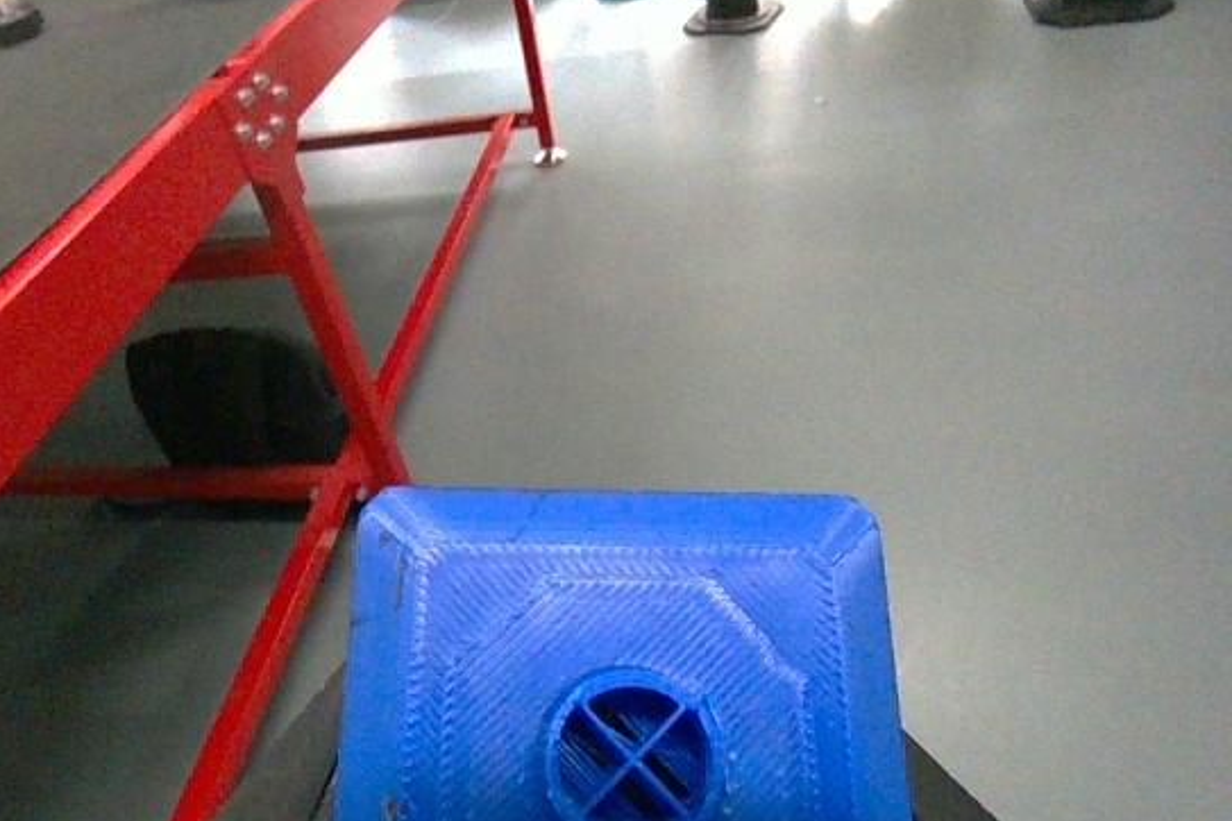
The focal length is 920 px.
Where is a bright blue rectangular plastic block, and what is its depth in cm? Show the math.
Location: (625, 751)
Endpoints: (343, 737), (899, 737)
Size in the image = 899 - 343 = 556 px
Actual size ≈ 4.2 cm
Distance = focal length × actual size / size in the image = 920 × 4.2 / 556 = 6.9 cm
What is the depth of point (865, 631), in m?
0.068
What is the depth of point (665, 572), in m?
0.069
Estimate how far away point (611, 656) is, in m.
0.067
